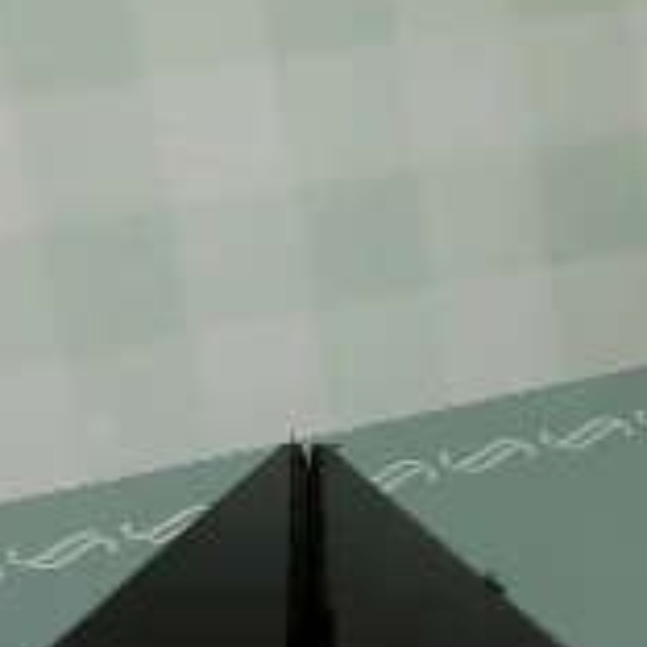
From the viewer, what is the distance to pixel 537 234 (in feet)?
1.077

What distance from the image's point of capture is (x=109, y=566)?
0.312 metres

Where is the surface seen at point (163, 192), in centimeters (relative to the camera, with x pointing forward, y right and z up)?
(30.4, -4.9, 4.0)

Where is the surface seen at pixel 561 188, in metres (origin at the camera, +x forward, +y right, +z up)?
(0.328, 0.078, 0.044)

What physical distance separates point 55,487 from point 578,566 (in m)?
0.177

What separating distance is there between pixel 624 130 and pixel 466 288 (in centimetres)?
7.5

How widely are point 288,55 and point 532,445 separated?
151mm

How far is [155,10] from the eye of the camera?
11.75 inches

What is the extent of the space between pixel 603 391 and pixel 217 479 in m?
0.133

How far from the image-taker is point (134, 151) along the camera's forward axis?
0.302 meters

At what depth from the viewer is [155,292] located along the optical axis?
0.307m

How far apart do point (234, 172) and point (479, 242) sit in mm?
82

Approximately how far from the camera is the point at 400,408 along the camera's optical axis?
325mm

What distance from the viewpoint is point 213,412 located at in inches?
12.36

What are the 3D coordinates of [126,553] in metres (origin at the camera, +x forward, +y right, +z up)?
(0.312, -0.062, -0.072)

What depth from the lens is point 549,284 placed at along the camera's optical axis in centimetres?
33.1

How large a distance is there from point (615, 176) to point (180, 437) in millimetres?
167

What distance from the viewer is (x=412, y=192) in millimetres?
319
